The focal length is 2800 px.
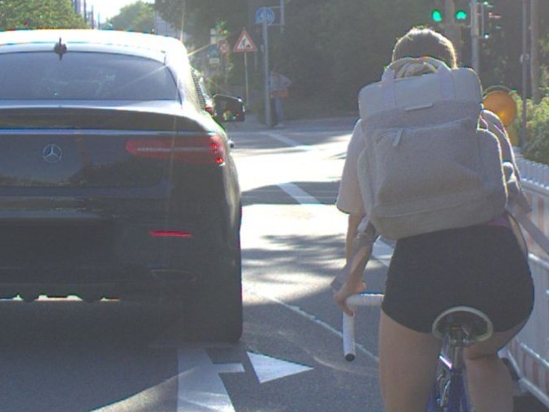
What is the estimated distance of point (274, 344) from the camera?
51.8 ft

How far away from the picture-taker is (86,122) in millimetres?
14199

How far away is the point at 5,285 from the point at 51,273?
0.80ft

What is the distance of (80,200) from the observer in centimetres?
1425

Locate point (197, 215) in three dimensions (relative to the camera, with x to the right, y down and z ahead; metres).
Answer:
(-0.39, 0.05, 14.34)

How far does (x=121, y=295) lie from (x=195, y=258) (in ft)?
1.58

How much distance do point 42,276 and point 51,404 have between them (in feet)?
4.77

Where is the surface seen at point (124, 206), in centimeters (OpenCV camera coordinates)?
(-76, 0, 1428)

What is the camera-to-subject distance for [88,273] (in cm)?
1426

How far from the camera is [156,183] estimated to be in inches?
558

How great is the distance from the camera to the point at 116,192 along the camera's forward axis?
14.2m

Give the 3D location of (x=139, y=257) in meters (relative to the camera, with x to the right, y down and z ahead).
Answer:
(-0.69, 0.26, 14.30)

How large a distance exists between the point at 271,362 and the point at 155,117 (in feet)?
4.69

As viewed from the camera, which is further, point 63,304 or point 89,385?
point 63,304

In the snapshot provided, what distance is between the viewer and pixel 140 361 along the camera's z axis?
582 inches

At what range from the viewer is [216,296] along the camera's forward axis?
48.6 feet

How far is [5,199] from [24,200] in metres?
0.18

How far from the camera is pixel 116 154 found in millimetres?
14281

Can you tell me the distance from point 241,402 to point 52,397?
3.03 feet

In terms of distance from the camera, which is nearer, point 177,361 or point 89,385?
point 89,385
